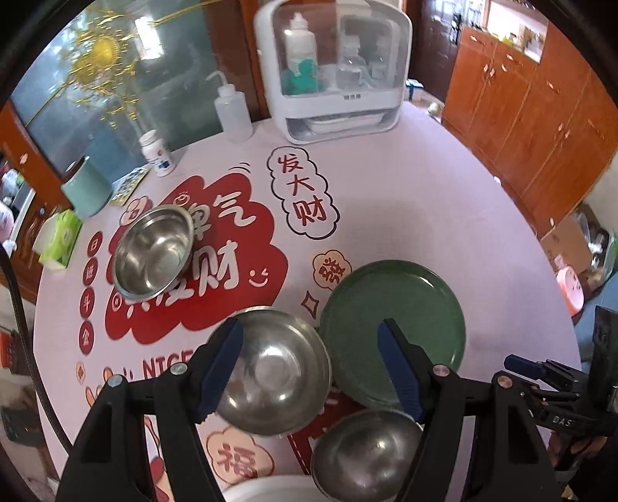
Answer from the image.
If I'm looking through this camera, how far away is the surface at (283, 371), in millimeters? 219
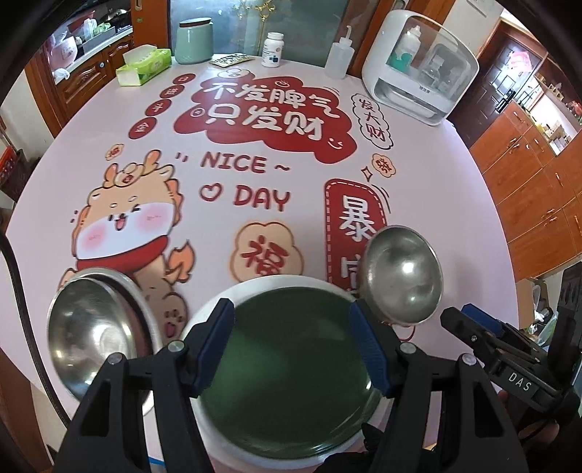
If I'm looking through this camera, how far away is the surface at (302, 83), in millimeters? 433
